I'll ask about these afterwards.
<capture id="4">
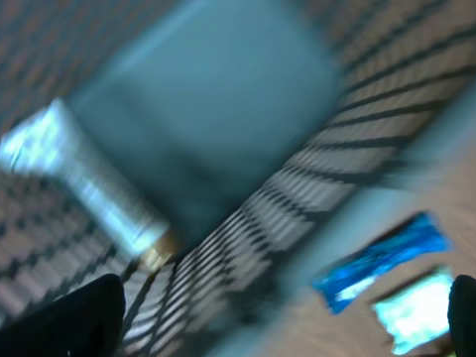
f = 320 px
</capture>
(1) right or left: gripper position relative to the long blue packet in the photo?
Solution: left
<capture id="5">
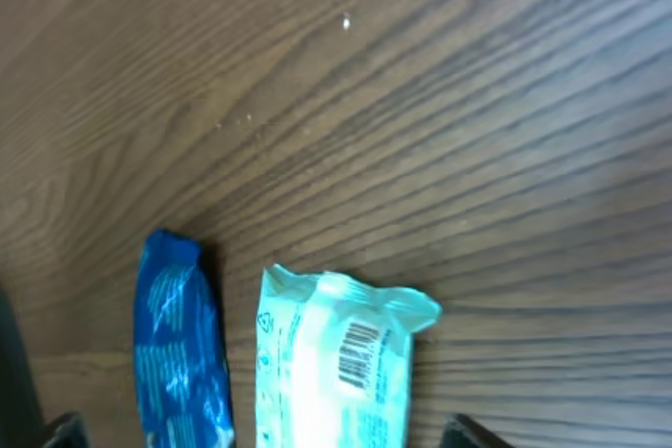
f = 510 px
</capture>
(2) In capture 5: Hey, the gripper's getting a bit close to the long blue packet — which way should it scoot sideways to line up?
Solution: left
